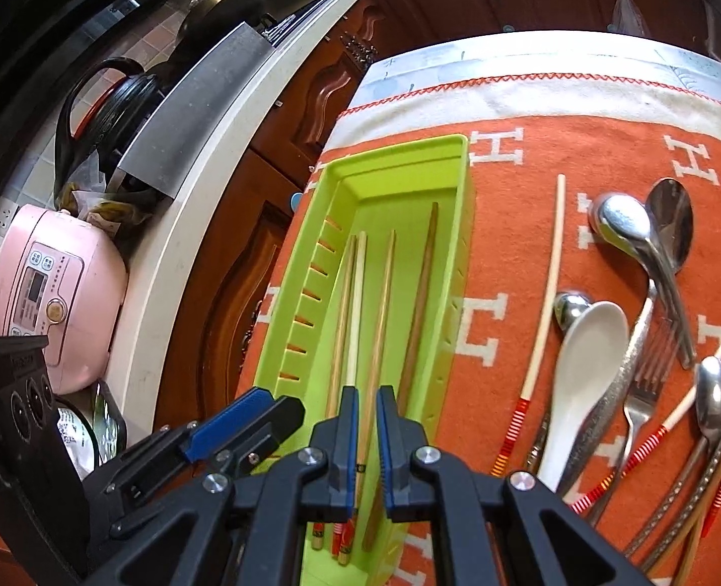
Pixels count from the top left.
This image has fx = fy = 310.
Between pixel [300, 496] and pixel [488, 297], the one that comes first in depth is pixel [300, 496].
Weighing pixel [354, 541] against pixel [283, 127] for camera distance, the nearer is pixel [354, 541].
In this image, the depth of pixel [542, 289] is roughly 157 mm.
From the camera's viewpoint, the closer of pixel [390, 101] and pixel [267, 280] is pixel [390, 101].
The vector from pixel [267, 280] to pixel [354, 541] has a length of 331 mm.
